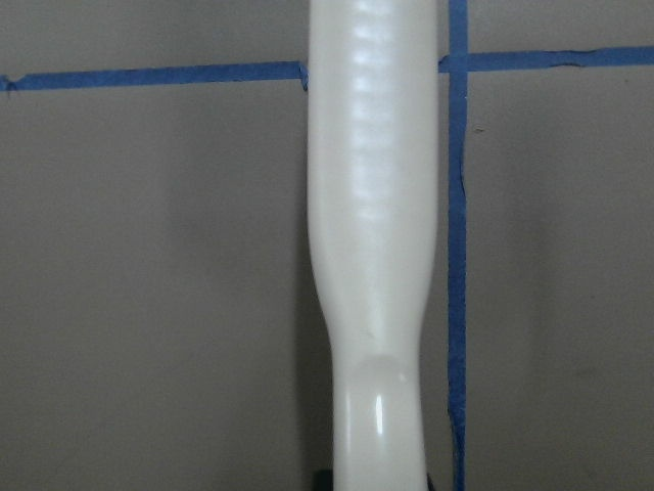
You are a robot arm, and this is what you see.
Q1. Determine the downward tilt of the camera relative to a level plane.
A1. 84°

